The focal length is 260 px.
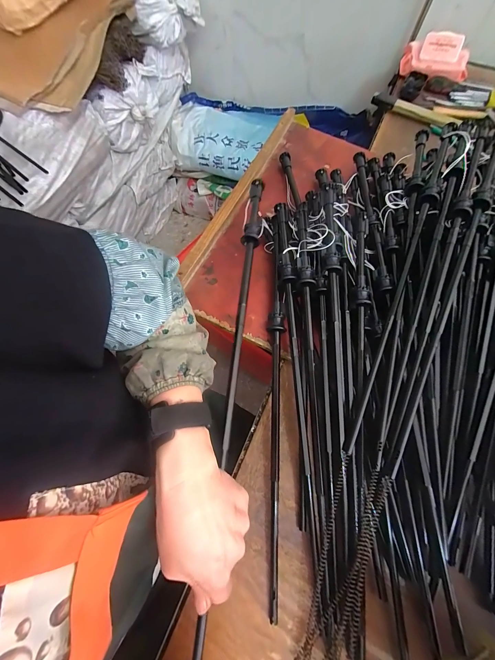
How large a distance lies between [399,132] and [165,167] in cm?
94.3

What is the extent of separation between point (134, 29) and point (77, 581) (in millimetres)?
1303

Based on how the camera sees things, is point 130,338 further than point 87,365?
Yes

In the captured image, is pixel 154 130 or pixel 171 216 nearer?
pixel 154 130

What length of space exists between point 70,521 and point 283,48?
4.907 feet

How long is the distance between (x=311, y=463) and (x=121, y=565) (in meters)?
0.223

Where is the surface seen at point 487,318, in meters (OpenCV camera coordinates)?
(0.340, -0.016, 0.372)

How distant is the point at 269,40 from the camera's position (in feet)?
3.327

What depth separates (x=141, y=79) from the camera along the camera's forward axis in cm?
91.5

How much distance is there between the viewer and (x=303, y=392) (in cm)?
36.8

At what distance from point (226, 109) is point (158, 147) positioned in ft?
1.180

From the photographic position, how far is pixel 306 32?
959 mm

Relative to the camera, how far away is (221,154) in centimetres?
119.3

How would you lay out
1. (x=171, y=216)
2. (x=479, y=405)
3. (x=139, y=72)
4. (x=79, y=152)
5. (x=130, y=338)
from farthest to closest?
(x=171, y=216)
(x=139, y=72)
(x=79, y=152)
(x=479, y=405)
(x=130, y=338)

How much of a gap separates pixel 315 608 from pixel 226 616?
9.8cm

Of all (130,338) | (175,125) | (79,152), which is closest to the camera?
(130,338)

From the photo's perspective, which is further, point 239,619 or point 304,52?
point 304,52

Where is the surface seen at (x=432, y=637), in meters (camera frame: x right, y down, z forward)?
(0.196, 0.327, 0.280)

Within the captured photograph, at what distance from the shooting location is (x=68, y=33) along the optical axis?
778mm

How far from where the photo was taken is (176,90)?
109.2 centimetres

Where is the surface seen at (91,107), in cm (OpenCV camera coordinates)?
(-47.9, -68.5, 81.1)

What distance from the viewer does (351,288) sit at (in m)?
0.391

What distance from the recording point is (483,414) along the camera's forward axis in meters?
0.342
